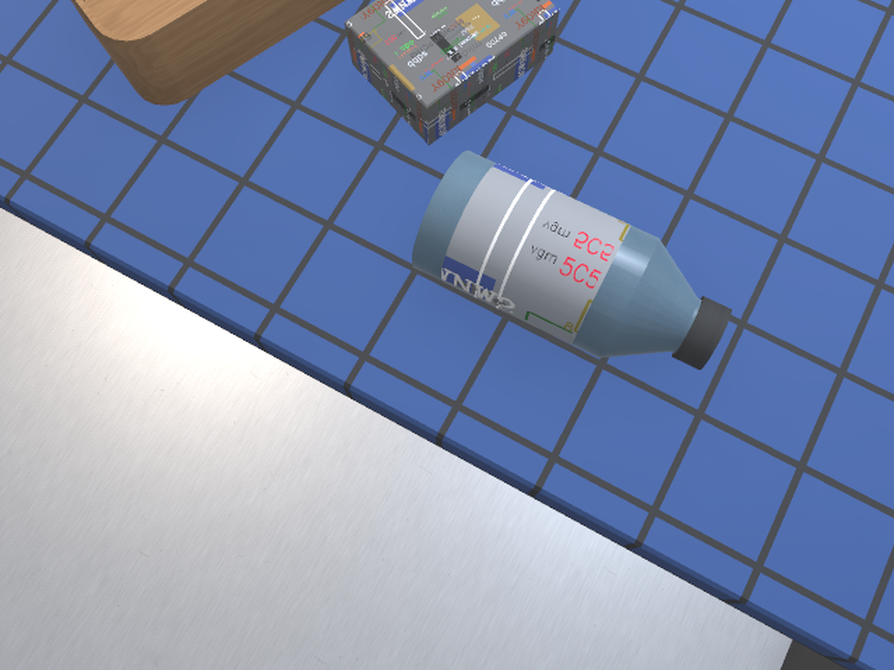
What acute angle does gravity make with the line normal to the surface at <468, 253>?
46°
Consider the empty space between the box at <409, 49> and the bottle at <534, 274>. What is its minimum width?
32 millimetres
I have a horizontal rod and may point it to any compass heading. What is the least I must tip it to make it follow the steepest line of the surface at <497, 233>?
20°
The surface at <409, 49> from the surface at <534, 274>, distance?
136 millimetres
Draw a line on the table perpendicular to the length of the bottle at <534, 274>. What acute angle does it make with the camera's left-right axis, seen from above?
60°
